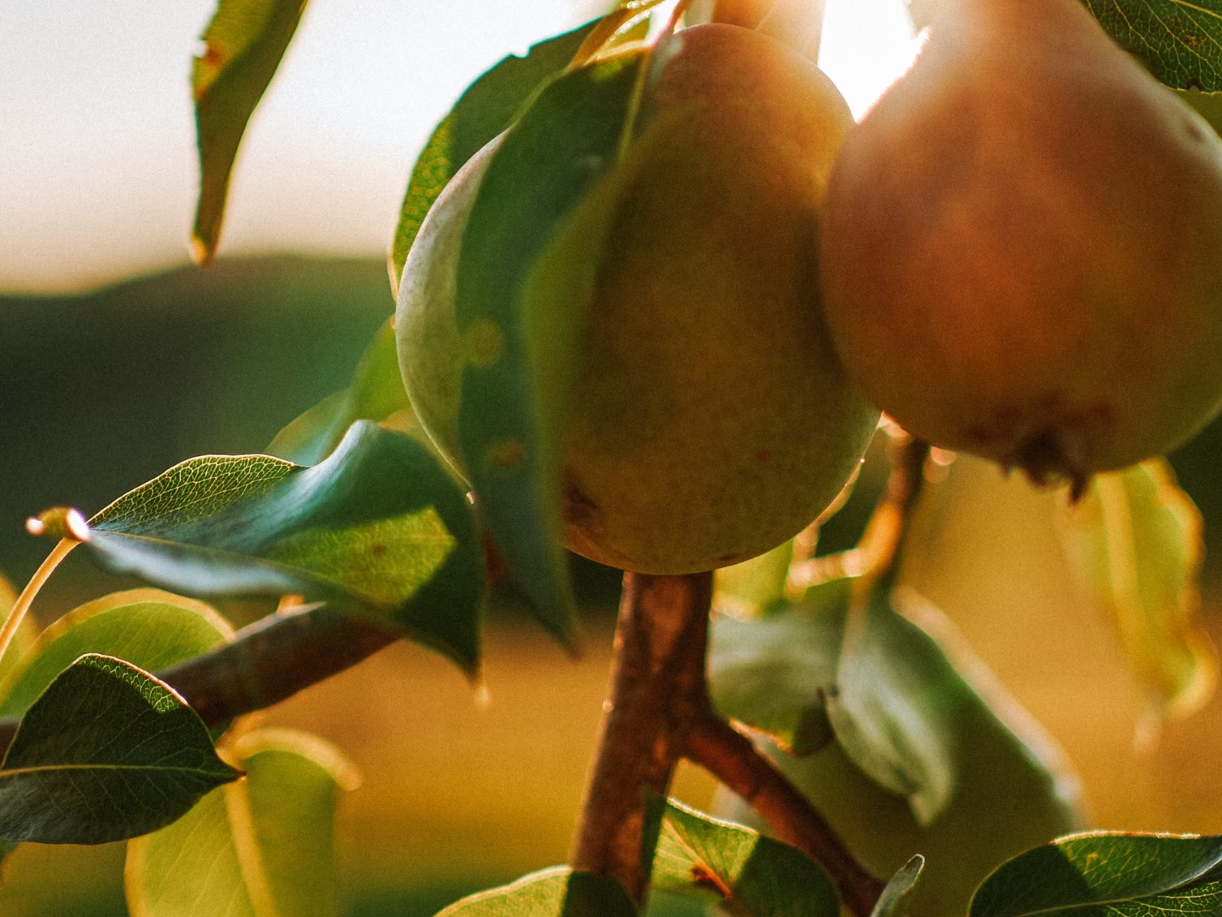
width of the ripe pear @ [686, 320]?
2.6 inches
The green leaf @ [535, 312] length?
2.8 inches
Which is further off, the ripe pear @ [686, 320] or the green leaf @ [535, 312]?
the ripe pear
